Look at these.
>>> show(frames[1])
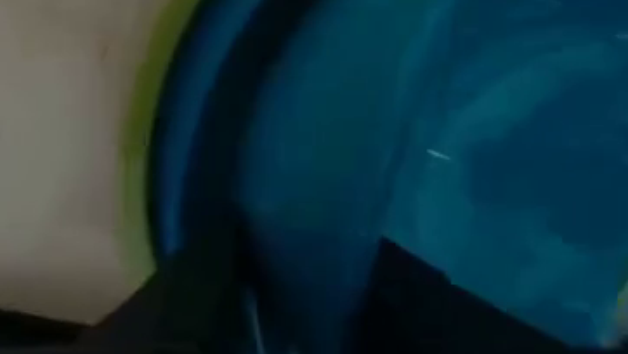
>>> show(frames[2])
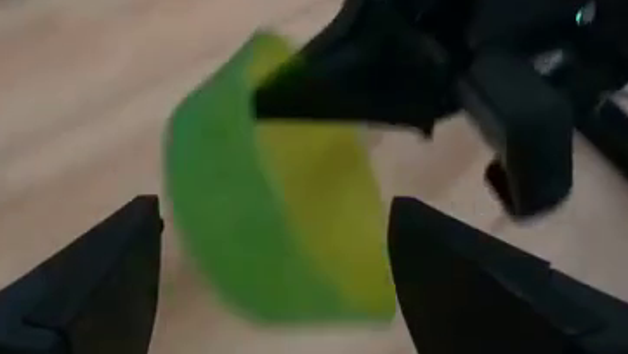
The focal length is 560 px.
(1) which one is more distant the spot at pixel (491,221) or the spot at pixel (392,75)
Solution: The spot at pixel (491,221).
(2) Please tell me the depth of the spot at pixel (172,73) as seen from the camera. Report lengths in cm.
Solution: 42.5 centimeters.
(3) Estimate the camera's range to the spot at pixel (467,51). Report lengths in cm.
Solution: 22.5 centimeters.
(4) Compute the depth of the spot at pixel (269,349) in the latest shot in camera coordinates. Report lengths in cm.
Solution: 36.0 centimeters.
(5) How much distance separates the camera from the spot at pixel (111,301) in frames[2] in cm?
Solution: 7.4 centimeters.
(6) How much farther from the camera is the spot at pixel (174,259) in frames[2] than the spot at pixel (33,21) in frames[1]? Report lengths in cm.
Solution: 18.7 centimeters.
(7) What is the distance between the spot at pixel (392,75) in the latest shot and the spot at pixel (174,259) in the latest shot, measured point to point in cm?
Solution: 19.5 centimeters.
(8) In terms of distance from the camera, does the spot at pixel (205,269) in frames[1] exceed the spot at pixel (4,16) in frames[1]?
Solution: No.
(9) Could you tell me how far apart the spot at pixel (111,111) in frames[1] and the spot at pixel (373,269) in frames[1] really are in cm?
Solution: 14.4 centimeters.
